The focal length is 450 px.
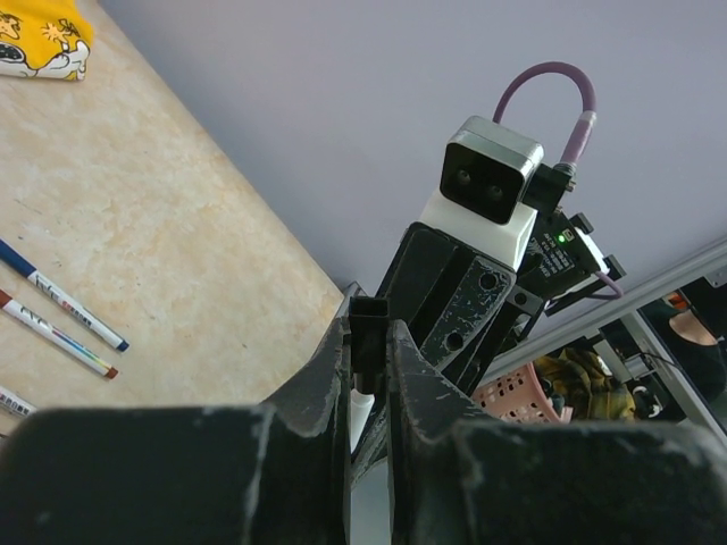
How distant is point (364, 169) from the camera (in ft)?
2.491

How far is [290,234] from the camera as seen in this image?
2.553 ft

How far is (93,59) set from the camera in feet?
1.989

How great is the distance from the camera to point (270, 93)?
29.12 inches

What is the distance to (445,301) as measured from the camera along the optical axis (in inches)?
8.31

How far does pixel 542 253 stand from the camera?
276 millimetres

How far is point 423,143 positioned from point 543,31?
23.2cm

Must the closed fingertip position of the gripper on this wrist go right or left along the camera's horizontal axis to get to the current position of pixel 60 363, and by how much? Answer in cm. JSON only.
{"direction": "left", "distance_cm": 25.5}

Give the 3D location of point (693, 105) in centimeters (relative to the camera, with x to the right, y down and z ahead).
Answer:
(46.8, -24.3, 63.3)

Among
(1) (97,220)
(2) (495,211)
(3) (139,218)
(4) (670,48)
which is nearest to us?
(2) (495,211)

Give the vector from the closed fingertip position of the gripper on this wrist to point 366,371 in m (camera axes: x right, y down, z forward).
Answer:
(-0.002, 0.013, -0.003)

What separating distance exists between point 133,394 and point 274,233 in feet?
1.265

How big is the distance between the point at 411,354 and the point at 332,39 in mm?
702

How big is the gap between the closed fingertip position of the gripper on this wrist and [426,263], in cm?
7.7

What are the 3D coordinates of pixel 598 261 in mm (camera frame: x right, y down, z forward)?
(139, -7, 268)

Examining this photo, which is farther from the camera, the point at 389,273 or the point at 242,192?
the point at 242,192

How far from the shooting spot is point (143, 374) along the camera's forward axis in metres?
0.415

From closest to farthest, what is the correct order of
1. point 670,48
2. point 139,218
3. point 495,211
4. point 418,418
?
1. point 418,418
2. point 495,211
3. point 139,218
4. point 670,48

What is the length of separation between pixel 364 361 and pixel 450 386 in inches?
2.26

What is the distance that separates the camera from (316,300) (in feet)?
2.390

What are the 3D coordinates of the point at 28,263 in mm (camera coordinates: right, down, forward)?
(-291, -8, 375)

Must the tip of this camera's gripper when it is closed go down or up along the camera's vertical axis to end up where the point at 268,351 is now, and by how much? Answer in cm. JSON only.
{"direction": "down", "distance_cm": 8.1}

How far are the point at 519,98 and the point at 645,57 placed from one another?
6.90 inches

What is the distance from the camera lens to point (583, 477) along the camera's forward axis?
31 millimetres

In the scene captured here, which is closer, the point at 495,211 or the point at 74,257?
the point at 495,211

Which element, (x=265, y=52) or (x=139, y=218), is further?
(x=265, y=52)

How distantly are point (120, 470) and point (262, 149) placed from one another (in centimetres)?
80.0
